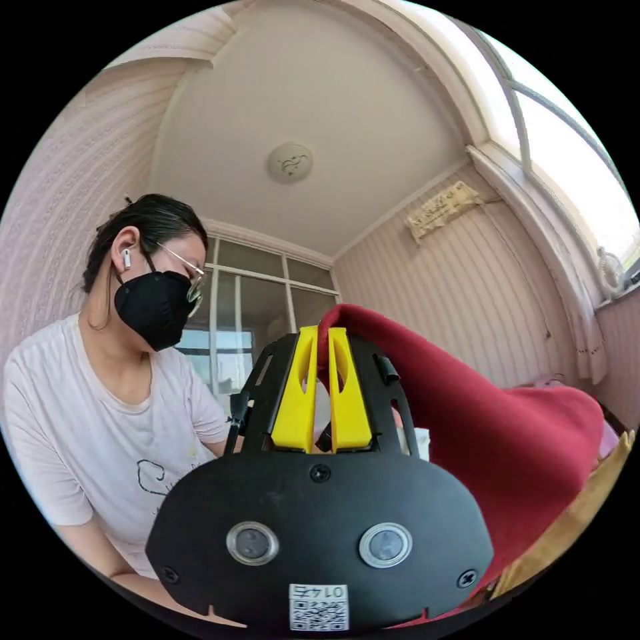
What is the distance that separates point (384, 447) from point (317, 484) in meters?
0.027

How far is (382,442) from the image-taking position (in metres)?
0.056

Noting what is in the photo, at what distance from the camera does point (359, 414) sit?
0.066m

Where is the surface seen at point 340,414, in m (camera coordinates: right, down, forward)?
(0.007, 0.033, 0.066)

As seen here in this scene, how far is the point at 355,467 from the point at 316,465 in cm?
1.2

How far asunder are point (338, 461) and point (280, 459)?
17mm

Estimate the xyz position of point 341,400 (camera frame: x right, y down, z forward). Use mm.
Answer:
(8, 30, 71)

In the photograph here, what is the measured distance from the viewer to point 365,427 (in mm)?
61

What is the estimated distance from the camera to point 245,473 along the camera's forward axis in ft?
0.138

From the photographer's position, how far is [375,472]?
0.043 m

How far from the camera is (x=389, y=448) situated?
2.11 inches

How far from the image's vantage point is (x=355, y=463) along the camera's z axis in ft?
0.150

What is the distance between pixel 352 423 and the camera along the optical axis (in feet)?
0.206

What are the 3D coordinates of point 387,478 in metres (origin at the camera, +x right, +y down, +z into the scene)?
(0.019, 0.043, 0.041)

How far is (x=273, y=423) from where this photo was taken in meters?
0.064
